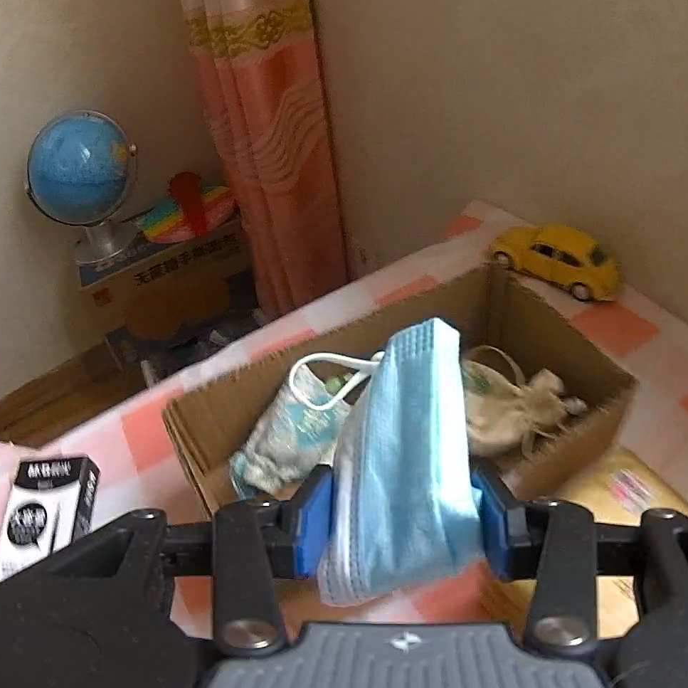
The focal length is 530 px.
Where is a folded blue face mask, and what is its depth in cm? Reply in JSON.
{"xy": [403, 464], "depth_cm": 13.4}
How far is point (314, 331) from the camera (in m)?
0.414
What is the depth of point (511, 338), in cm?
35.8
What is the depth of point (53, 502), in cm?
28.4
